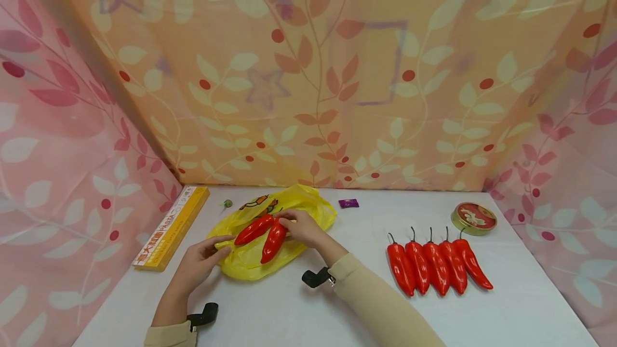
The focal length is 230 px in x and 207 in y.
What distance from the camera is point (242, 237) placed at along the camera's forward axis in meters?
0.591

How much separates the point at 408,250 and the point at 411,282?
80 mm

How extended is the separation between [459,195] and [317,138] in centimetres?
50.7

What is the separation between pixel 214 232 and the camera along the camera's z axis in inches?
23.07

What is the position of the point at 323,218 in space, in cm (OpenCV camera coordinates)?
(3.8, 13.8, 63.0)

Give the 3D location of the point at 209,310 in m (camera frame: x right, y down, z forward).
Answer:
(-0.206, 0.311, 0.461)

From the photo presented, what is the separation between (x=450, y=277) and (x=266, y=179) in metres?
0.559

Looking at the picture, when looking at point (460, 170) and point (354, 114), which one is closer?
point (354, 114)

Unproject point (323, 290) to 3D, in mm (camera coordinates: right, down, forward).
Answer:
(32, 294, 510)

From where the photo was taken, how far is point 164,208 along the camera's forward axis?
0.688m

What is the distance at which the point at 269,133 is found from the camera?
1.922 ft

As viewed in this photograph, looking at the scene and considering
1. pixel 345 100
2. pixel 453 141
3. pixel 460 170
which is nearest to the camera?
pixel 345 100

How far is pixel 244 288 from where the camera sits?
0.521 m

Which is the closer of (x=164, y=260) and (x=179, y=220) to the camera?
(x=164, y=260)

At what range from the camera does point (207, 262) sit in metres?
0.452

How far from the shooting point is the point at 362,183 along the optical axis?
731 mm

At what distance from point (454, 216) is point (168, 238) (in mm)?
783

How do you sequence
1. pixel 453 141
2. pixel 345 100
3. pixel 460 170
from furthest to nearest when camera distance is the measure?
1. pixel 460 170
2. pixel 453 141
3. pixel 345 100

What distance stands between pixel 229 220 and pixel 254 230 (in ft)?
0.235

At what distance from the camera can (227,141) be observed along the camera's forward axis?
61.3cm

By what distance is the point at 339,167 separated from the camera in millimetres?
680

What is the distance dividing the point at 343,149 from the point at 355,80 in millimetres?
202

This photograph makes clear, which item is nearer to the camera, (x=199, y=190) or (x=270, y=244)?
(x=270, y=244)
